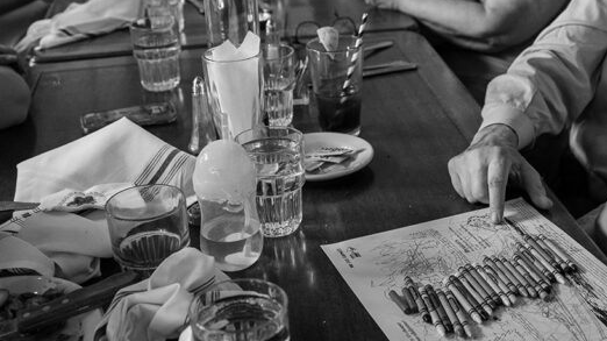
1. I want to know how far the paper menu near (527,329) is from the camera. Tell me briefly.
In camera coordinates, the paper menu near (527,329) has a depth of 1.18 m.
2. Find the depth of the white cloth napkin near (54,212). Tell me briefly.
The white cloth napkin near (54,212) is at a depth of 1.40 m.
